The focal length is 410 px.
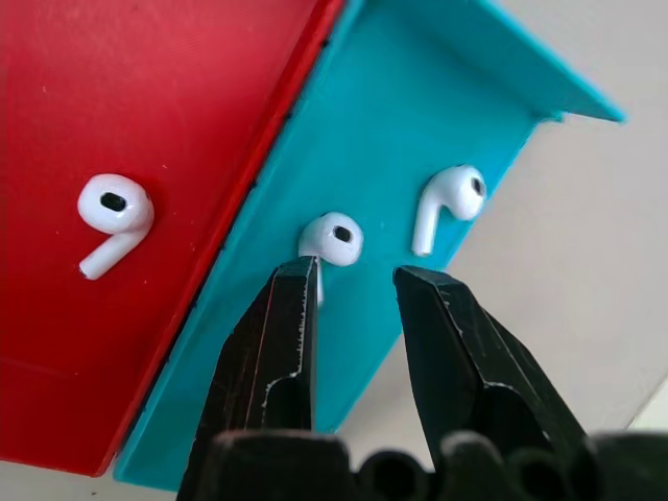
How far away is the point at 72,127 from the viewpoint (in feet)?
0.324

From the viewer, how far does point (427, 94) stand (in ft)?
0.380

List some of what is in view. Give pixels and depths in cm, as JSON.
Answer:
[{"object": "earbud", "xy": [331, 237], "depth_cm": 11.2}]

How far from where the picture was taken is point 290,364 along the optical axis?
6.1 centimetres

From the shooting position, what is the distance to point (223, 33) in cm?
9.8

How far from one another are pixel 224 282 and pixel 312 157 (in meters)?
0.042

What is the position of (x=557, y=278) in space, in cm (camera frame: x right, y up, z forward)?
(8.4, -1.1, 15.0)

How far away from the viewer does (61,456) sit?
10.3cm

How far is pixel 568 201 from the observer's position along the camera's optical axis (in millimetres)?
139

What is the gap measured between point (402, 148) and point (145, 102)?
0.070m

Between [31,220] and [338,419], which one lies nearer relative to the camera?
[31,220]

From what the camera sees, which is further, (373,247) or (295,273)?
(373,247)

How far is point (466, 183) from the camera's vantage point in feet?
0.394

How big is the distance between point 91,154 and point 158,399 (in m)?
0.065

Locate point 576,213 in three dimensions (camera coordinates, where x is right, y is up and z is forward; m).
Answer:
(0.086, 0.012, 0.141)

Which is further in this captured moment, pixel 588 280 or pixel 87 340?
pixel 588 280

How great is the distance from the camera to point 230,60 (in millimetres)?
100

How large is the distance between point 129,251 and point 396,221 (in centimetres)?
7.6
